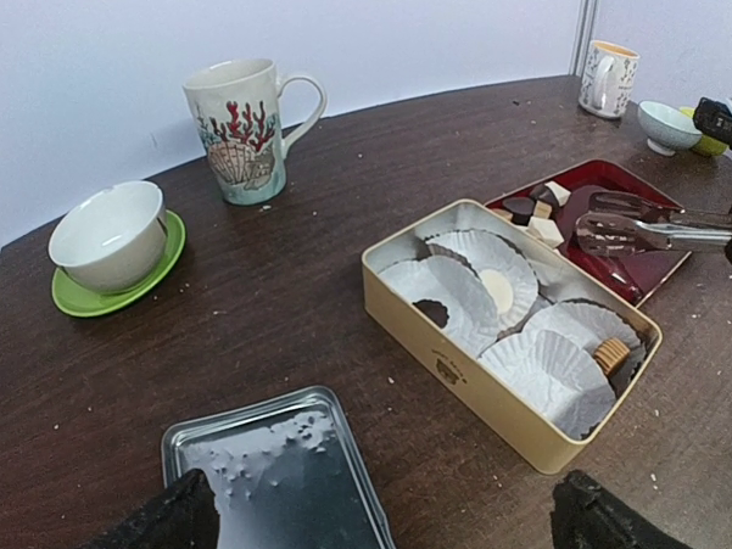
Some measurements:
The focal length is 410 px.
What's the 3D distance the beige tin at (504, 402) to the metal lid at (273, 482) in centimetres?
14.3
Next: the metal lid at (273, 482) or the white bowl at (109, 233), which is closer to the camera?
metal lid
I'd like the distance from the camera to the chocolate at (609, 354). (in centimetres)
23.6
Compute the depth of the shell-print mug at (241, 129) in camera coordinates. (in centimetres)
35.5
Is point (570, 217) less than 20 cm away from where the picture was taken?
No.
